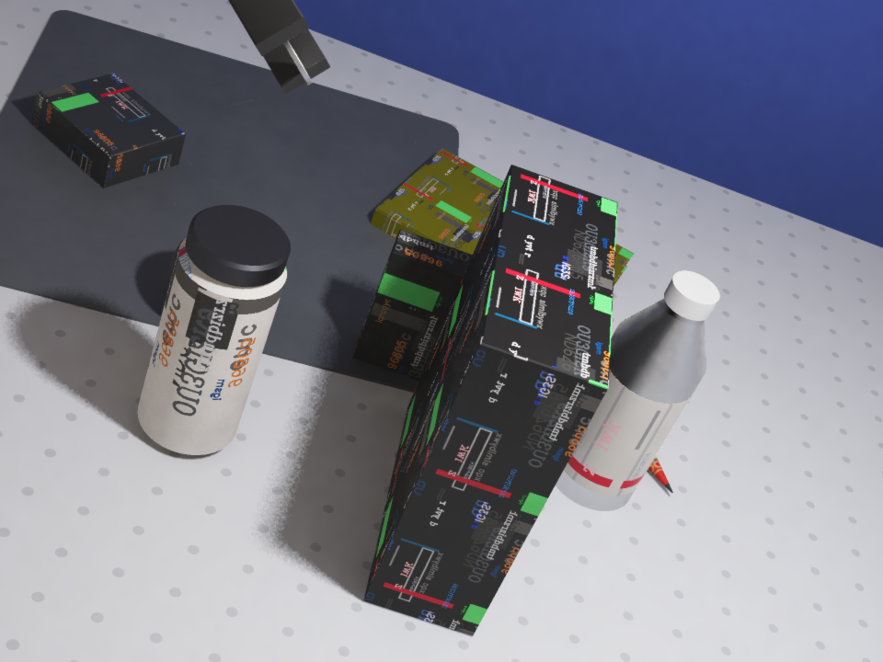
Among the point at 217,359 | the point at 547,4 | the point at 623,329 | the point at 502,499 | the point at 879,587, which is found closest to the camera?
the point at 502,499

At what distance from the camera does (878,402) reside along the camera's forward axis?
1.099m

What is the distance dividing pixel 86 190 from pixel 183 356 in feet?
0.841

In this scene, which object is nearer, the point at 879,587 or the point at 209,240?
the point at 209,240

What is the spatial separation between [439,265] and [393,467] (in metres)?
0.131

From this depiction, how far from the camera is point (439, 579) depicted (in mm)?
765

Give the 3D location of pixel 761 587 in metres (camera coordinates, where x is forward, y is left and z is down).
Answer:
(0.897, -0.206, 0.165)

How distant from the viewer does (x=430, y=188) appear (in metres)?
1.091

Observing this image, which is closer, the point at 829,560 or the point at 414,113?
the point at 829,560

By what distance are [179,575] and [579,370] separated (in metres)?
0.253

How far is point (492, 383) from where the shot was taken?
67.6 cm

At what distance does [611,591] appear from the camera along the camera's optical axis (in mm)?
851

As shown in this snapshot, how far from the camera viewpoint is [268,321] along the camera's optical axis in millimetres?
772

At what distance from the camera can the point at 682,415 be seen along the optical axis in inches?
39.61

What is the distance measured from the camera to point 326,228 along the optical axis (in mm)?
1033

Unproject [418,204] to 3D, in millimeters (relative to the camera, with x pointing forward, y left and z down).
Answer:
(1069, 18, -97)

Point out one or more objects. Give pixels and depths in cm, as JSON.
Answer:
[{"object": "bottle", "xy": [642, 393], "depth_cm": 83.8}, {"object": "coin", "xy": [297, 62], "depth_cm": 51.1}]

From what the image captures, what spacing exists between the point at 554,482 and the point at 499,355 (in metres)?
0.085
